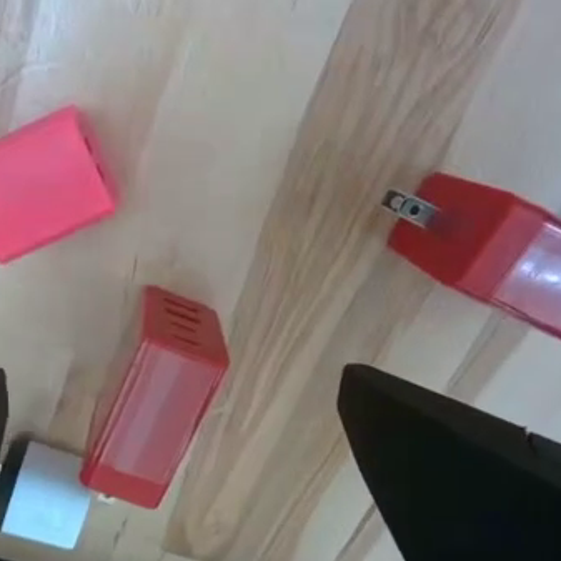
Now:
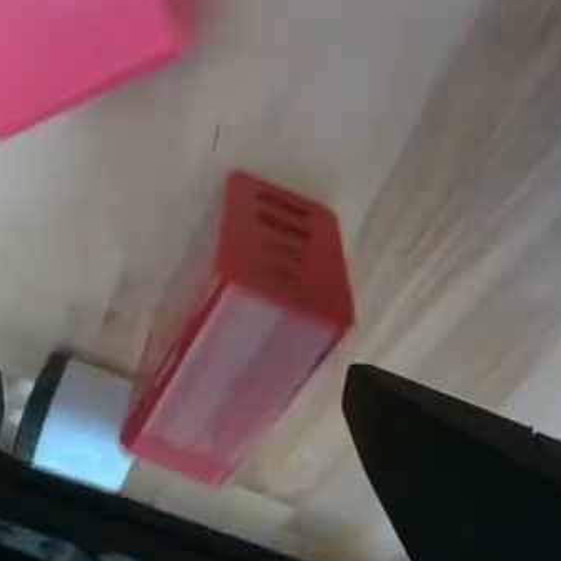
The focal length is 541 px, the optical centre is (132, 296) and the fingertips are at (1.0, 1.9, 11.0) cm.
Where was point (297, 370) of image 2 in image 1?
[198, 397]
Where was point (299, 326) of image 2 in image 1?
[196, 367]
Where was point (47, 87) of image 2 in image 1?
[38, 230]
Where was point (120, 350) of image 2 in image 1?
[71, 432]
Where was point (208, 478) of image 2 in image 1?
[150, 502]
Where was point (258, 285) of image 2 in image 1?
[169, 343]
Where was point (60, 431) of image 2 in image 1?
[28, 492]
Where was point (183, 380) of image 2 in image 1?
[127, 413]
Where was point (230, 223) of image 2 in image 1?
[148, 312]
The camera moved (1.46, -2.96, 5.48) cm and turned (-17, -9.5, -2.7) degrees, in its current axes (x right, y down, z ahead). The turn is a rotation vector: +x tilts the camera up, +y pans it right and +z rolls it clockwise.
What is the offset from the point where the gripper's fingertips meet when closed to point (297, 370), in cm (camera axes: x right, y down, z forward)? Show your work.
Match in image 1: (198, 397)
Lens distortion: small
Corrected for the turn = (198, 397) rotated by (17, 9.5, 2.7) degrees = (290, 241)
Shift in y = 241 − 370 = -129 px
Pixels from centre = 241 − 296 = -55 px
Depth = (focal length × move down − pixels from centre × move ahead) ÷ shift = (541 × (-2.96) − (-55) × 5.48) ÷ (-129) = (-1601.36 − (-301.4)) ÷ (-129) = -1299.96 ÷ (-129) = 10.1 cm
Right of the camera = (x − centre x) × depth ÷ focal length = (297 − 132) × 10.1 ÷ 541 = 3.1 cm
Down from the camera = (y − centre y) × depth ÷ focal length = (370 − 296) × 10.1 ÷ 541 = 1.4 cm
From the fingertips = (right, down, depth) − fingertips = (3.1, 1.4, 10.1) − (1.0, 1.9, 11.0) = (2.1, -0.5, -0.9) cm
If I closed now, would that point be between the fingertips? maybe
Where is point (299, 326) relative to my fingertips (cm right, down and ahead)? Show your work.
Match in image 1: (196, 367)
Lens distortion: small
Corrected for the turn = (196, 367) rotated by (17, 9.5, 2.7) degrees = (291, 210)
Shift in y = 210 − 326 = -116 px
Pixels from centre = 210 − 296 = -86 px
Depth = (focal length × move down − pixels from centre × move ahead) ÷ shift = (541 × (-2.96) − (-86) × 5.48) ÷ (-116) = (-1601.36 − (-471.28)) ÷ (-116) = -1130.08 ÷ (-116) = 9.7 cm
Right of the camera = (x − centre x) × depth ÷ focal length = (299 − 132) × 9.7 ÷ 541 = 3.0 cm
Down from the camera = (y − centre y) × depth ÷ focal length = (326 − 296) × 9.7 ÷ 541 = 0.5 cm
From the fingertips = (right, down, depth) − fingertips = (3.0, 0.5, 9.7) − (1.0, 1.9, 11.0) = (2.0, -1.4, -1.3) cm
If I closed now, would that point be between the fingertips? maybe
